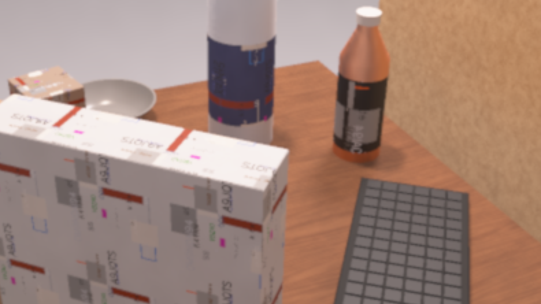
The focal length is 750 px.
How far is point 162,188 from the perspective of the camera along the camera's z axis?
49.9cm

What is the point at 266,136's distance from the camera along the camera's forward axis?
1.009 metres

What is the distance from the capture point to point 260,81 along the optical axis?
3.135 feet

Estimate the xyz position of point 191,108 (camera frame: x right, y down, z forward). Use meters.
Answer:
(-0.116, -0.063, 1.101)

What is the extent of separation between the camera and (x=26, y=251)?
1.888 feet

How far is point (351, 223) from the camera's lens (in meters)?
0.856

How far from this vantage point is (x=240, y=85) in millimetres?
949

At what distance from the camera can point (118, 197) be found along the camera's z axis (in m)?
0.516

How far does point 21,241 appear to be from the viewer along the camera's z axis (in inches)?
22.53

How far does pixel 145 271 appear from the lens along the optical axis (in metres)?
0.543
